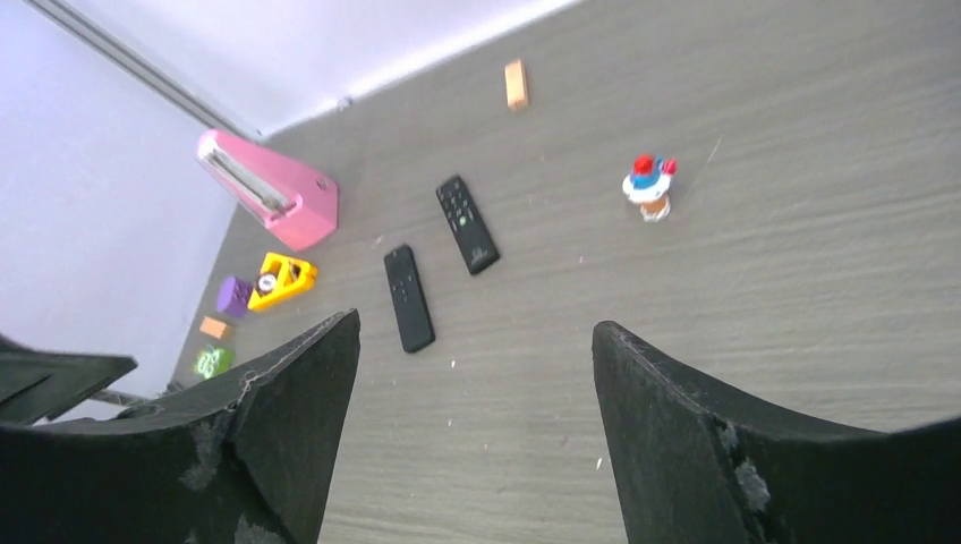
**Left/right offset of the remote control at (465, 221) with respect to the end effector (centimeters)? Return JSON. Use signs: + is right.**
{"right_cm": -2.0}

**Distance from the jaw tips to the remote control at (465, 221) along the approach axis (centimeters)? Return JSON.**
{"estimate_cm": 34.0}

